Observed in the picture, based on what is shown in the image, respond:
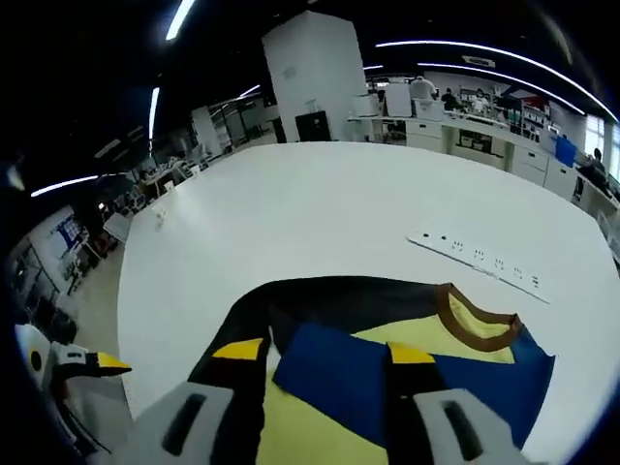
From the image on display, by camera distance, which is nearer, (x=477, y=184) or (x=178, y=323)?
(x=178, y=323)

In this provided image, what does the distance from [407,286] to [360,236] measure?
0.134 metres

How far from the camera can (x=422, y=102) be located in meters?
1.451

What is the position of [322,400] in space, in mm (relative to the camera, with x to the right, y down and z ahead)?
(2, 154, 165)

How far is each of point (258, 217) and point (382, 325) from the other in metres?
0.389

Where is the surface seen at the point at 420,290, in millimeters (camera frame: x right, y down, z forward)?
(135, 56, 247)

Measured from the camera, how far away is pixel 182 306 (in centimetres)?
29.9

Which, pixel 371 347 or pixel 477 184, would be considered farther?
pixel 477 184

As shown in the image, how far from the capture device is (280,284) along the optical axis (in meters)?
0.259

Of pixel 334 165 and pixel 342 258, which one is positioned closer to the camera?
pixel 342 258

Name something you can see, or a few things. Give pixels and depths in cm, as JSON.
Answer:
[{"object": "brown collar", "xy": [475, 320], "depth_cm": 19.1}, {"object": "blue sleeve", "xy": [349, 382], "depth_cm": 17.5}, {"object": "table", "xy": [320, 202], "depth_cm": 48.5}, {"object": "white power strip", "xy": [480, 262], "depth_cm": 25.7}]

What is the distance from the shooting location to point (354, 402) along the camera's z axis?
0.157 m

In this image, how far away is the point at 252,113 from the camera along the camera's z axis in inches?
194.57

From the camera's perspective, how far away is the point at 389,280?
0.868ft

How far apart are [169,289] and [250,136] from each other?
6297 mm

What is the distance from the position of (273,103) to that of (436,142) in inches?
96.40

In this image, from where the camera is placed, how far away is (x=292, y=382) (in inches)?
7.10

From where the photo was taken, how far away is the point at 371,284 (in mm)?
263
